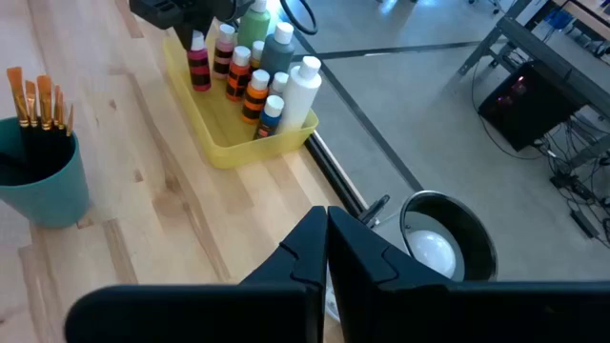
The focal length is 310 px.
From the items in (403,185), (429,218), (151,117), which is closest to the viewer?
(429,218)

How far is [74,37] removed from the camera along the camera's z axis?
547 mm

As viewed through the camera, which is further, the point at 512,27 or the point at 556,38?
the point at 556,38

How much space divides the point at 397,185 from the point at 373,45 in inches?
55.90

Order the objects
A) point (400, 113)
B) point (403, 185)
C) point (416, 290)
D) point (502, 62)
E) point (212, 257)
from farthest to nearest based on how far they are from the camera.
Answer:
1. point (502, 62)
2. point (400, 113)
3. point (403, 185)
4. point (212, 257)
5. point (416, 290)

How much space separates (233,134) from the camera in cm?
53.5

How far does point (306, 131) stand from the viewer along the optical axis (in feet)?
1.69

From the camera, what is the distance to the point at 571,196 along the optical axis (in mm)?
2229

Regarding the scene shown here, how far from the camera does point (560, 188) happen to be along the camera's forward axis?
2257 mm

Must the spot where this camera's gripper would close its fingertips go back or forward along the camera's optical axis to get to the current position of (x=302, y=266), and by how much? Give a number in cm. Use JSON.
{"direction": "back", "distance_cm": 4.4}

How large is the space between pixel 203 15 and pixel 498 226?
1.99 m

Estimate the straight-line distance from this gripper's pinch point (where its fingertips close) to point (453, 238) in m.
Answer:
0.28

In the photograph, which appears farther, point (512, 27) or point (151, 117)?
point (512, 27)

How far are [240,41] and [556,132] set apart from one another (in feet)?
9.28

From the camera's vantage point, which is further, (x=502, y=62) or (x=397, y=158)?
(x=502, y=62)

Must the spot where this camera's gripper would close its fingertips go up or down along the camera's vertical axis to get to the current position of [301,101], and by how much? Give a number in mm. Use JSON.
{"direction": "up", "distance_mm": 119}

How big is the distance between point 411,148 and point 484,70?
5.525 feet

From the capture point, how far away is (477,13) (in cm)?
380.9

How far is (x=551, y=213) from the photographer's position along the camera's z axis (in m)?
2.05

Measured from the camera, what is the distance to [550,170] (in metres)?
2.36

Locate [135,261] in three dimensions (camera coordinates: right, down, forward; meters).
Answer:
(-0.204, 0.114, 0.376)

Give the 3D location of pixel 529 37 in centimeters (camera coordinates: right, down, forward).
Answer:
(161.5, -93.1, 219.7)

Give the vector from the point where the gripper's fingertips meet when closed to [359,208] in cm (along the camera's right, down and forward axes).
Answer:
(8.2, 4.7, 40.1)

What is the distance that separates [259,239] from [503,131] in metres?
2.57

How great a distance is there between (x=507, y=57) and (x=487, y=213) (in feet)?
4.75

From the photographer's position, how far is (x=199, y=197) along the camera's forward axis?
1.479ft

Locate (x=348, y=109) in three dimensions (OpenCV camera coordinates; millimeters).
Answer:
(293, -385, 2034)
